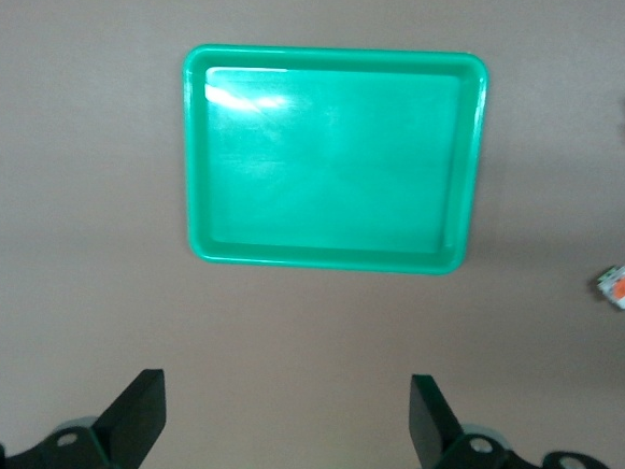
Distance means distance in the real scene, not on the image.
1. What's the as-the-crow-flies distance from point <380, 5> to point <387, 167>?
about 178 millimeters
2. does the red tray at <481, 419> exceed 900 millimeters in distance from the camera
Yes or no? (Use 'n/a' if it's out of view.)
n/a
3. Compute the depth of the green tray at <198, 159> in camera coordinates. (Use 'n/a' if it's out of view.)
about 502 millimeters
